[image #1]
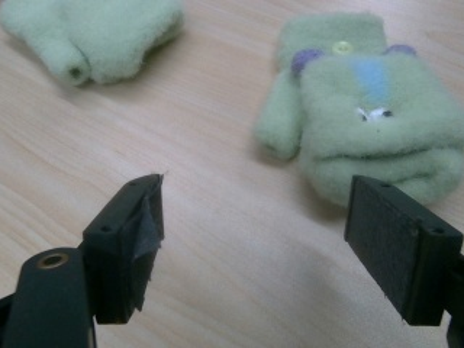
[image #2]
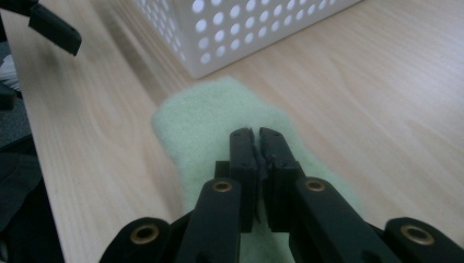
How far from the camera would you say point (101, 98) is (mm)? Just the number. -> 213
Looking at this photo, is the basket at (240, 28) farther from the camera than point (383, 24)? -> No
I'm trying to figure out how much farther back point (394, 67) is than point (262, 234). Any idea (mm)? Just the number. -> 118
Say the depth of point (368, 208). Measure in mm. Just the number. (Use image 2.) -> 153
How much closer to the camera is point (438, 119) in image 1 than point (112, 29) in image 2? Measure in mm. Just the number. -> 139
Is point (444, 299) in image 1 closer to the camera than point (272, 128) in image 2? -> Yes
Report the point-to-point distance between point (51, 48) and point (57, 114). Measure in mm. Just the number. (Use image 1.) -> 37
